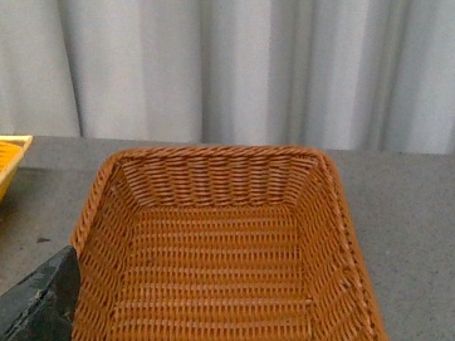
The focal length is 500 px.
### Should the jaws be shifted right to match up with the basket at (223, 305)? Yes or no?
No

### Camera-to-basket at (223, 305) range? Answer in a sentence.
The basket at (223, 305) sits about 17.0 inches away.

